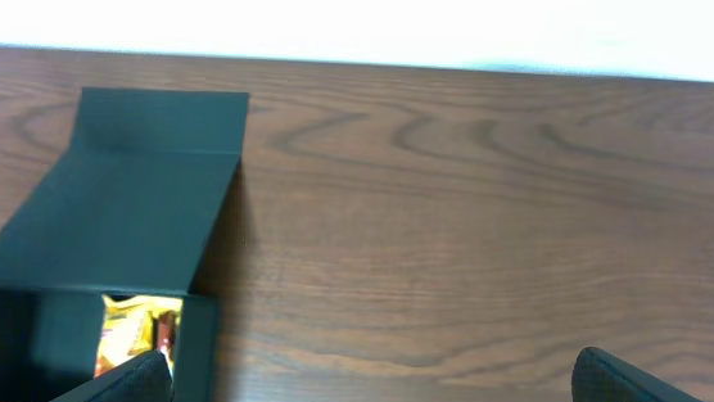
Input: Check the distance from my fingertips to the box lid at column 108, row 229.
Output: 38.7 centimetres
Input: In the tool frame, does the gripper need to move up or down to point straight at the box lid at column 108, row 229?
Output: down
